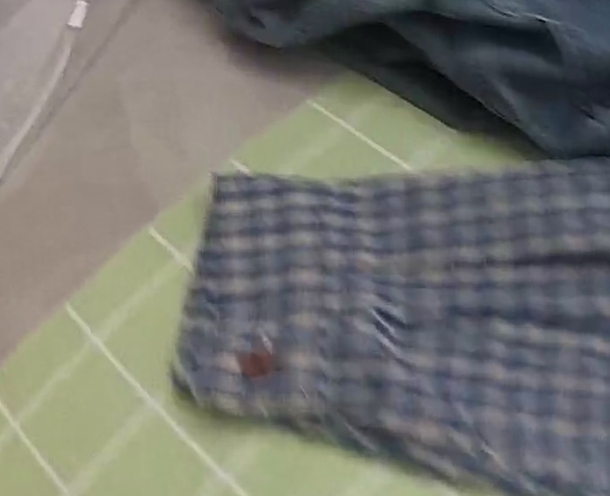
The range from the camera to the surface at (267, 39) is 300 mm.
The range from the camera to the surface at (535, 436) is 204 mm.
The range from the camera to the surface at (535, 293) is 228 mm.
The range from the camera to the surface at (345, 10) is 275 mm.
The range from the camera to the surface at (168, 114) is 304 mm.
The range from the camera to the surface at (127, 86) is 315 mm.
